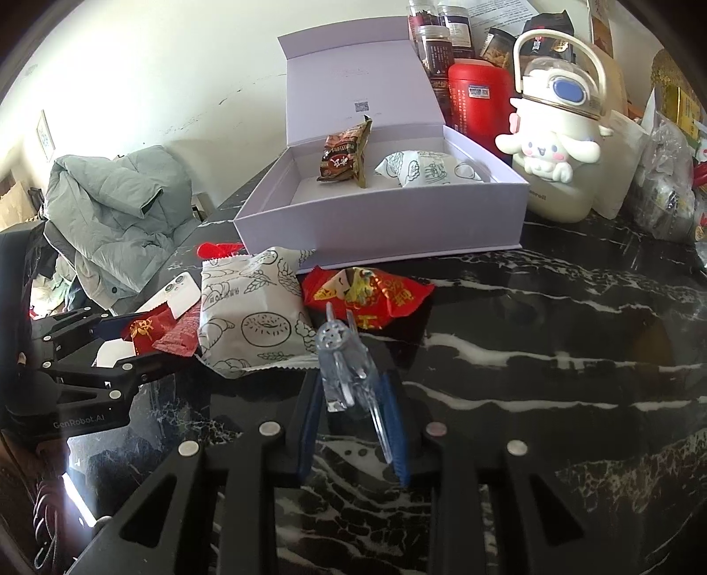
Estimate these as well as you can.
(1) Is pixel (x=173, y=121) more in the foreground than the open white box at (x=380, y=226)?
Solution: No
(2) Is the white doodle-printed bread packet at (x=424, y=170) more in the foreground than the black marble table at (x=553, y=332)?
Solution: No
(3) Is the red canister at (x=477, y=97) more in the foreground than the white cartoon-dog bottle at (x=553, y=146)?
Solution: No
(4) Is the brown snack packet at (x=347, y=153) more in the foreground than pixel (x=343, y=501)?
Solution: No
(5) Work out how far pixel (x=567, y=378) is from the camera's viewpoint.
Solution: Looks like 11.5 cm.
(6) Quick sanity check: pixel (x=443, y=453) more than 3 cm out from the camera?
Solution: Yes
